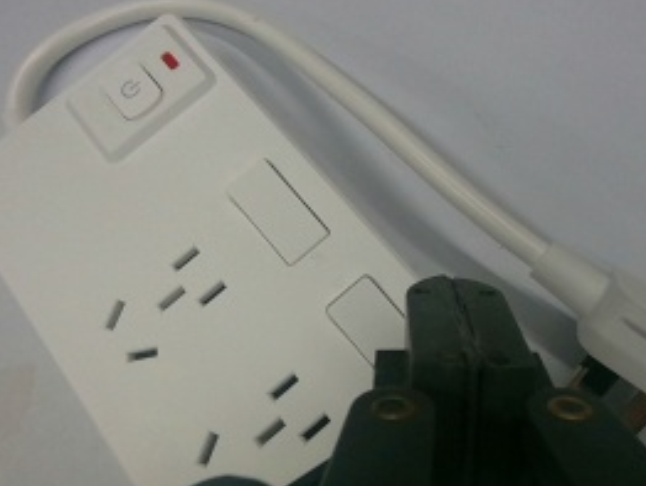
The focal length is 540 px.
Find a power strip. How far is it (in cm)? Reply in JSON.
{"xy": [205, 282], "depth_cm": 13.6}
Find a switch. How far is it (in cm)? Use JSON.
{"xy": [129, 87], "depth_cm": 15.0}
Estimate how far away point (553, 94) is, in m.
0.165
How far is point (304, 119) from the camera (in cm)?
17.2
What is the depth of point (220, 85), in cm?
14.9
